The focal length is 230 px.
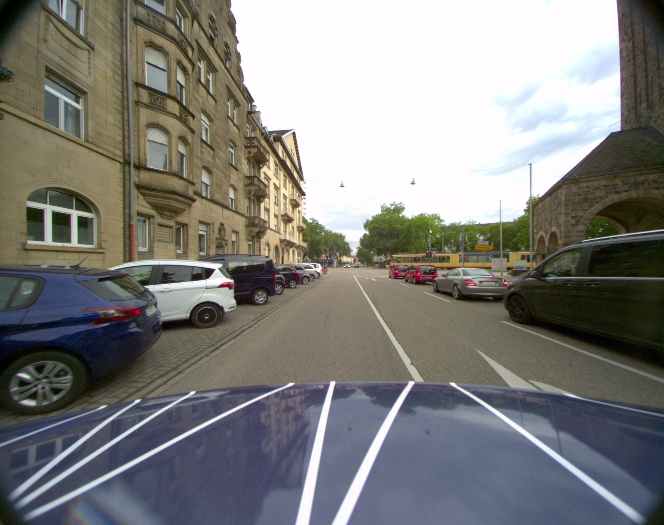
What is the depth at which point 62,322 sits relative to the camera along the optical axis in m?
2.43

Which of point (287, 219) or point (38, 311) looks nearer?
point (38, 311)

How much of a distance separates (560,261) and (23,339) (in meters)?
7.93

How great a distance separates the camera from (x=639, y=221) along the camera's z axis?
669 inches

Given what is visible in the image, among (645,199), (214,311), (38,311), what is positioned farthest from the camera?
(645,199)

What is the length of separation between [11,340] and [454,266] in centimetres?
5274

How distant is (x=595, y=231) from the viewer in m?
47.4

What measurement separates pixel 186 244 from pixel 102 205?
187 inches

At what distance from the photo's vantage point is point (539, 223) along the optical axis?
2068 cm

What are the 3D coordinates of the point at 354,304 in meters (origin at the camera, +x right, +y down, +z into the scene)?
(0.89, 1.63, 9.68)

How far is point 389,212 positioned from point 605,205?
59.3 m

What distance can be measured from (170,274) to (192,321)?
44.3 inches

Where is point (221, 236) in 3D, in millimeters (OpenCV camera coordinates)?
(-8347, -2089, 17431)

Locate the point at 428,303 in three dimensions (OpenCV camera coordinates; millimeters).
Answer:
(3860, 1571, 9451)

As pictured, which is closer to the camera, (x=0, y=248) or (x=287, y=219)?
(x=0, y=248)

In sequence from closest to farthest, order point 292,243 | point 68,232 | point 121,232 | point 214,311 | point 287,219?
point 214,311 < point 68,232 < point 121,232 < point 287,219 < point 292,243

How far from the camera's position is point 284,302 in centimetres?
1020

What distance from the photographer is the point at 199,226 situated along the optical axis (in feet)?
48.7

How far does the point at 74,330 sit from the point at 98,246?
880 cm

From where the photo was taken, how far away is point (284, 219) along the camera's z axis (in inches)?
1302

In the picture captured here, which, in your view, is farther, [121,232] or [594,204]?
[594,204]

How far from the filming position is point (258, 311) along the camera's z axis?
8137 mm

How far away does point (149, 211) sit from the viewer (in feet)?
35.6
